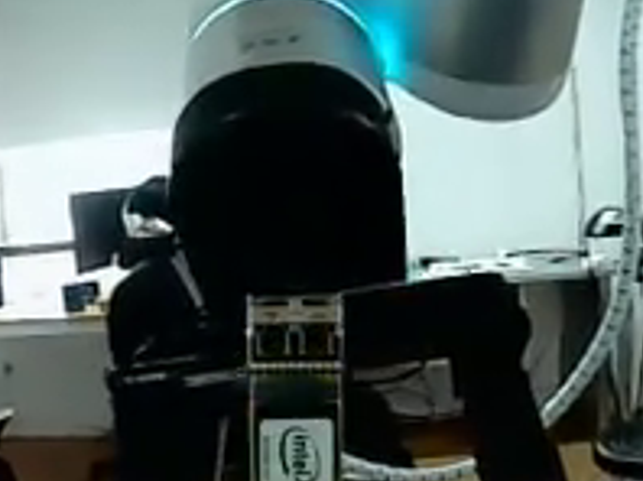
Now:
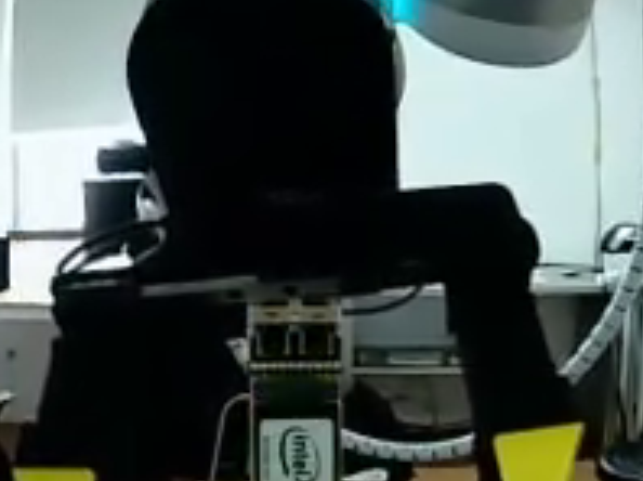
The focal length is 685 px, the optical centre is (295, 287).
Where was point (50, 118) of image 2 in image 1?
[33, 132]
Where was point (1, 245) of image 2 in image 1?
out of view
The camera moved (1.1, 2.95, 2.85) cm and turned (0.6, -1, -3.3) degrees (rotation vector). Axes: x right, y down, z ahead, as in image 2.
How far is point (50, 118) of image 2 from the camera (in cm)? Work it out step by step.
Match in image 1: (33, 132)
Lens distortion: too large to triangulate
Depth by eye ≈ 298.9 cm
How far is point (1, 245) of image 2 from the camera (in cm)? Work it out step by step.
Match in image 1: out of view, so can't triangulate
Depth by eye ≈ 255.3 cm
